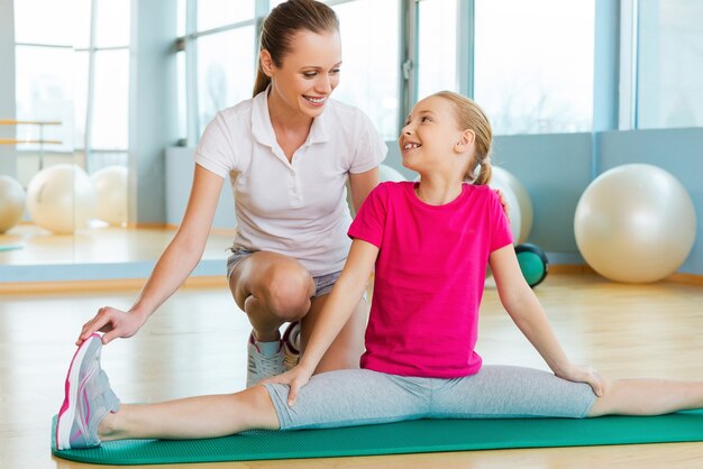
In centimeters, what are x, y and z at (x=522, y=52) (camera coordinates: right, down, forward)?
(107, -114, 637)

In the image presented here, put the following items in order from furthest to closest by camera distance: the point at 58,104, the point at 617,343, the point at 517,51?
the point at 517,51 → the point at 58,104 → the point at 617,343

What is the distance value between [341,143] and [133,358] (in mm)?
1099

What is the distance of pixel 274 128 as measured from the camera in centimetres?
230

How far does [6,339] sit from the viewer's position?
3412 mm

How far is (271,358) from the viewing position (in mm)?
2432

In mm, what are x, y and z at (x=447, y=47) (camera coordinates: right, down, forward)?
(616, -1199, 6516)

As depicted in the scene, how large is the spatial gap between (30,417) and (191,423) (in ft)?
1.67

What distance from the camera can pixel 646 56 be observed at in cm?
585

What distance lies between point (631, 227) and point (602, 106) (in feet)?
3.92

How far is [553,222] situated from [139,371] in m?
3.80

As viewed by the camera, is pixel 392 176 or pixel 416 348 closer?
pixel 416 348

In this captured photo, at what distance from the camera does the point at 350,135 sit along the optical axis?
7.73 ft

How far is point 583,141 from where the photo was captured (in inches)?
238

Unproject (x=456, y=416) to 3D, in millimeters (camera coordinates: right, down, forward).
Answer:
(221, 384, 2139)

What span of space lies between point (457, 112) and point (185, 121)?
3.78m

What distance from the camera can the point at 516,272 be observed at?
2.13m

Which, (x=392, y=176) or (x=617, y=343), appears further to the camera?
(x=392, y=176)

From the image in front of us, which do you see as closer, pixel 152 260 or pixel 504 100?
pixel 152 260

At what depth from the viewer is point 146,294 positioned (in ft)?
6.64

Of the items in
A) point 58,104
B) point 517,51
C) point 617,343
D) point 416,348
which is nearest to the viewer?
point 416,348

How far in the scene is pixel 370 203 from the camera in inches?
83.7

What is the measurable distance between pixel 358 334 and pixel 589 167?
3971 mm
